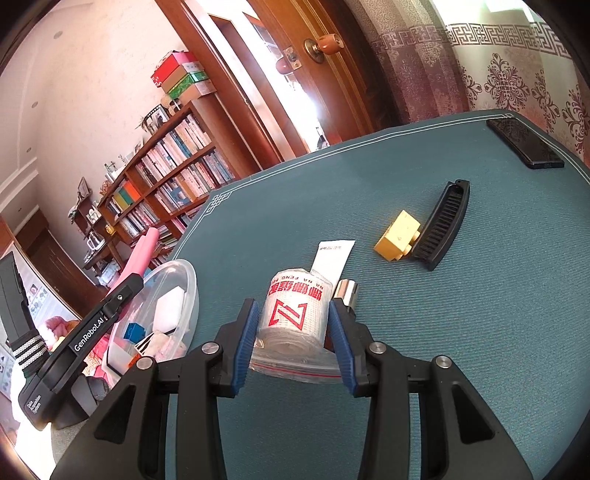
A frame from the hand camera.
closer to camera (pixel (422, 79) vs pixel (433, 199)): pixel (433, 199)
pixel (254, 106) farther than pixel (211, 274) by: 78.2 cm
distance from camera to pixel (459, 120): 28.1 cm
Euclidean pixel (211, 274)–pixel (254, 106): 114.4 cm
more distant: pixel (156, 273) or pixel (186, 72): pixel (186, 72)
